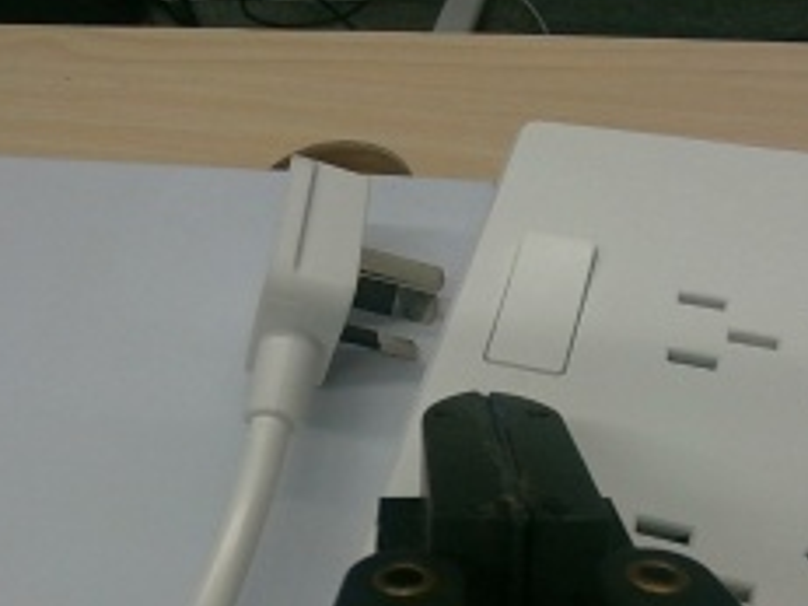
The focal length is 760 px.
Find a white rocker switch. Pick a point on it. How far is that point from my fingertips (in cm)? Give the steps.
Where the fingertips would meet: pixel (478, 457), depth ≈ 11.2 cm
White rocker switch: pixel (547, 303), depth ≈ 13.4 cm
Ahead = object depth - fingertip depth = 13.4 - 11.2 = 2.2 cm
Right of the fingertips ≈ 1.4 cm
Down from the fingertips ≈ -2.6 cm
Straight-line distance = √(ahead² + right² + down²) = √(2.2² + 1.4² + (-2.6)²) = 3.7 cm
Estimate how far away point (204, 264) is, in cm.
18.6
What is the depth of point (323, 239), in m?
0.138
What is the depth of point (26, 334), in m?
0.180
